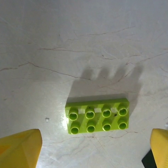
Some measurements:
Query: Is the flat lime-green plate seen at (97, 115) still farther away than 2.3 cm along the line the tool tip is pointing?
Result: Yes
